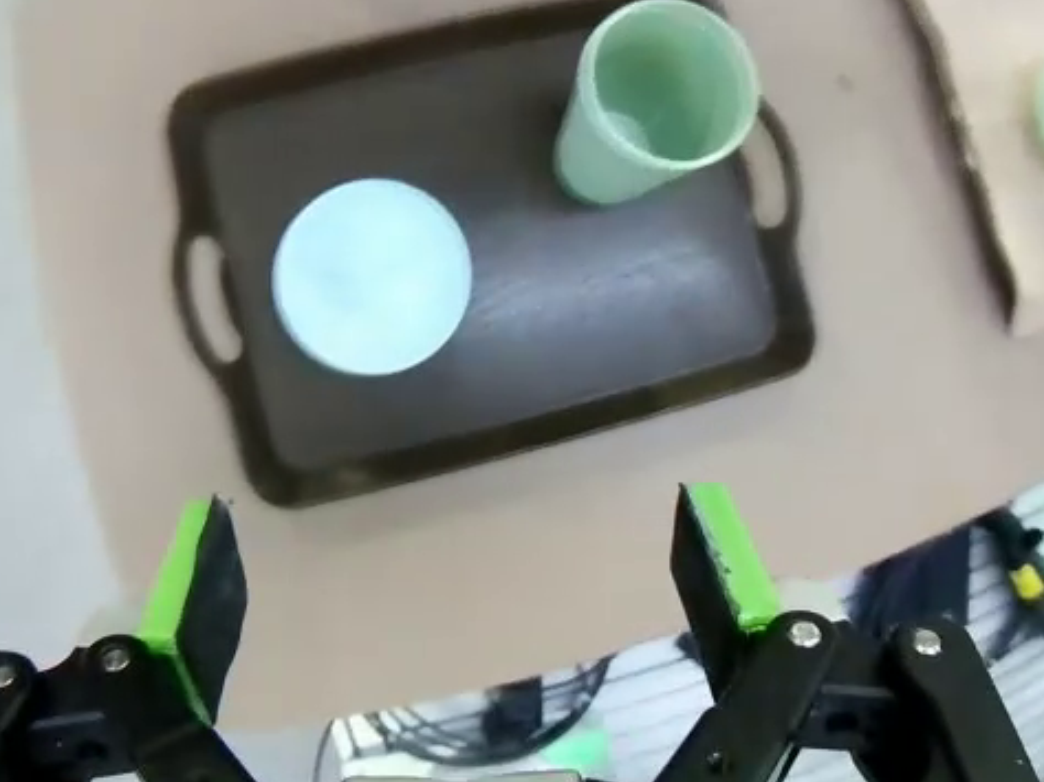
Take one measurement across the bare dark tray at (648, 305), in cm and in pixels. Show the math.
True span ≈ 28.5 cm
Edge pixels: (435, 27), (539, 444)
Span in the image = √((539 − 435)² + (444 − 27)²) = 430 px
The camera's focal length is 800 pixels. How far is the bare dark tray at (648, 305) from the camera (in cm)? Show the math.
Distance = focal length × true span ÷ span in the image = 800 × 28.5 ÷ 430 = 53.0 cm
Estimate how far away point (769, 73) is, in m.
0.557
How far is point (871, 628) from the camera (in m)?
0.666
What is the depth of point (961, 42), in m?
0.555
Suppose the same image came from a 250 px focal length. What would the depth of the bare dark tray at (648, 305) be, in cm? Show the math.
Distance = focal length × true span ÷ span in the image = 250 × 28.5 ÷ 430 = 16.6 cm
